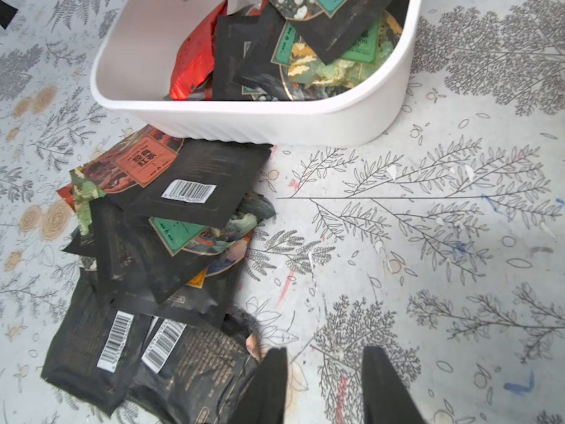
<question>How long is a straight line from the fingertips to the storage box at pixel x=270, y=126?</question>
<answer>That's about 136 mm.</answer>
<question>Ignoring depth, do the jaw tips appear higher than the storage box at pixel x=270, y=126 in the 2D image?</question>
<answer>No.</answer>
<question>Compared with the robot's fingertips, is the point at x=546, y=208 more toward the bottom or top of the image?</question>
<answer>The point at x=546, y=208 is closer to the top edge than the robot's fingertips.</answer>
